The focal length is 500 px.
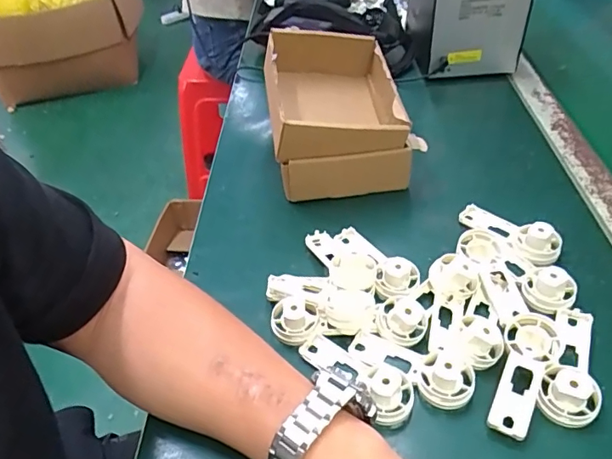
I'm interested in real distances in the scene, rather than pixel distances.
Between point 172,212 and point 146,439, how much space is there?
1.218m

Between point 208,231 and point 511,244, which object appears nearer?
point 511,244

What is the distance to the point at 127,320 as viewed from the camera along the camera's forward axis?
34.9 cm

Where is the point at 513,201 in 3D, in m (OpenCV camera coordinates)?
(0.206, -0.028, 0.502)

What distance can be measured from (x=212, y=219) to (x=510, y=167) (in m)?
0.323

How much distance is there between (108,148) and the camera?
1877mm

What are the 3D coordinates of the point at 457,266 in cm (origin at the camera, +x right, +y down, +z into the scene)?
(12.4, 3.0, 41.4)

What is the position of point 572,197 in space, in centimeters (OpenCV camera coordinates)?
(27.5, -3.3, 52.4)

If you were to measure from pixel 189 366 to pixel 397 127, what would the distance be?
11.92 inches

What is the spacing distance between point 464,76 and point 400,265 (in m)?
0.429

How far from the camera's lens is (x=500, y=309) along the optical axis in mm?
417

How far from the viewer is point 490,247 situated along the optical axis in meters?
0.449

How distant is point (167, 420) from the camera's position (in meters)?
0.347

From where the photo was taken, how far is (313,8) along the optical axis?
0.716m

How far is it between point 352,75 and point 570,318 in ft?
1.223

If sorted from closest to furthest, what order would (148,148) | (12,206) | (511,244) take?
(12,206) → (511,244) → (148,148)

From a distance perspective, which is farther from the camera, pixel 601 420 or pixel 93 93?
pixel 93 93

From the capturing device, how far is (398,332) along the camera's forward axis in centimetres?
39.6

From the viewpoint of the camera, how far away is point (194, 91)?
1407 millimetres

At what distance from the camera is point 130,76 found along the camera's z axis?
224.7cm

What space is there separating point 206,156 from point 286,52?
38.81 inches

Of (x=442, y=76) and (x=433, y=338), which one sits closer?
(x=433, y=338)

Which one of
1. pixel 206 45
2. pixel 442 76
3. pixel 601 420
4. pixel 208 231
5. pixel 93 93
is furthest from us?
pixel 93 93
